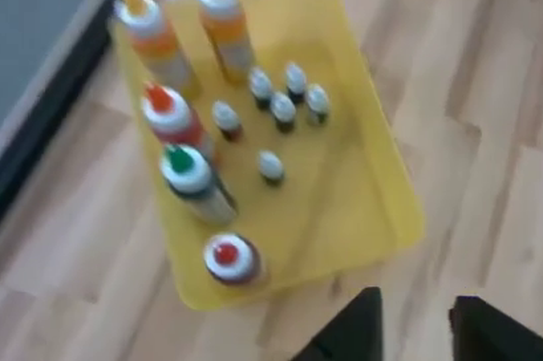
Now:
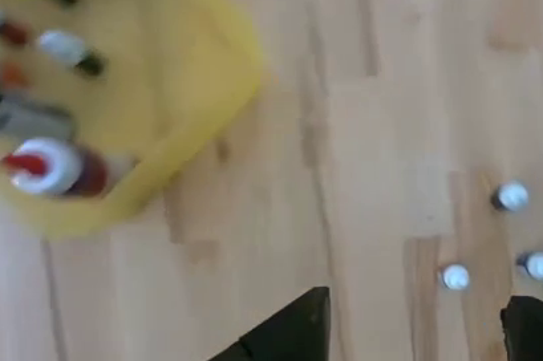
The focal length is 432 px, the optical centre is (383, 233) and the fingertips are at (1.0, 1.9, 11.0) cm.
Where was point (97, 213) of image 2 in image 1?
[217, 296]
